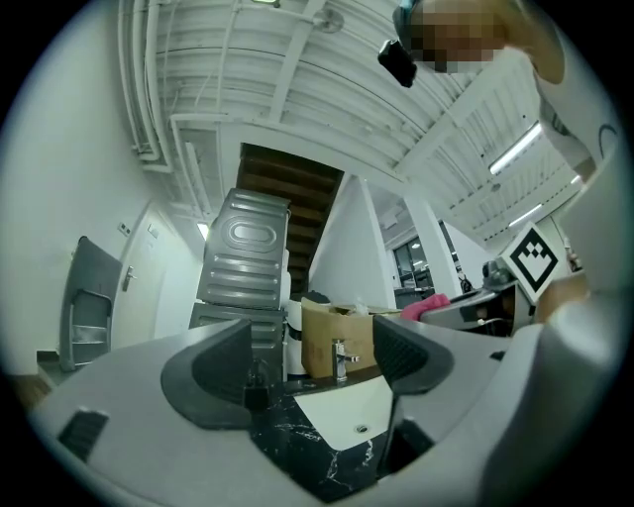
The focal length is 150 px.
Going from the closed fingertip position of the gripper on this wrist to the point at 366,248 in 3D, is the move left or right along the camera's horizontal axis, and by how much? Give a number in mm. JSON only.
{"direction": "right", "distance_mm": 500}

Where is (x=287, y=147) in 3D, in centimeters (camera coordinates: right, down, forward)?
(-27.8, -106.1, 137.1)

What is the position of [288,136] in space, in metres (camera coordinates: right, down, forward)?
(-0.254, -1.113, 1.261)

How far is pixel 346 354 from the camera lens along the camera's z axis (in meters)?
0.59

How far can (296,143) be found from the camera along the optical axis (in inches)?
52.68

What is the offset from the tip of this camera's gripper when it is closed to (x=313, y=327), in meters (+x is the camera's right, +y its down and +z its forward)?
(-0.014, 0.411, 0.708)

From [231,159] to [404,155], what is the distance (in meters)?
2.20

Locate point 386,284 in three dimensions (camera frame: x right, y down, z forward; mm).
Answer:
(591, 296, 1133)

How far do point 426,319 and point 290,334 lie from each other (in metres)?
1.50

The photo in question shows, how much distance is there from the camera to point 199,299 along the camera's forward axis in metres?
0.67

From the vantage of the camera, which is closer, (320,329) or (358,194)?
(320,329)

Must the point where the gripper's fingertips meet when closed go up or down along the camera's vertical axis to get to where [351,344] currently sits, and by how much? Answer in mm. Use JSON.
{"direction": "down", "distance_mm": 391}

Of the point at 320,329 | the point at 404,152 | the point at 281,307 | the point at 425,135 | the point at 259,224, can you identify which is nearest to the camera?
the point at 320,329

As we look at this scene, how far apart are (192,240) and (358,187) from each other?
349.1 centimetres

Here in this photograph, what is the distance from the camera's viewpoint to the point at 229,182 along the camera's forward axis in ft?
5.62

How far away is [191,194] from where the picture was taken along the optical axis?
1.71 m

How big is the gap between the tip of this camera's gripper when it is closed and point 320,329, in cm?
74.3

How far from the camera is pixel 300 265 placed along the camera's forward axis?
8.094 ft

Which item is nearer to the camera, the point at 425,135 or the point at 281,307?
the point at 281,307

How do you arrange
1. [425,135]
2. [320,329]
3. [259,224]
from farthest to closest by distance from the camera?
[425,135] → [259,224] → [320,329]

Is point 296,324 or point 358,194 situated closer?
point 296,324

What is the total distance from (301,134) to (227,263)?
4.479 ft

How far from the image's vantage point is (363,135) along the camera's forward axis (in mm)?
1459

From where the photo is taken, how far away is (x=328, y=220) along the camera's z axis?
2.21m

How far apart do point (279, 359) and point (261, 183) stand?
1766mm

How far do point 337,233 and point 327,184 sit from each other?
0.67 meters

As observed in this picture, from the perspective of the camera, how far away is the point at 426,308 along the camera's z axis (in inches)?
6.78
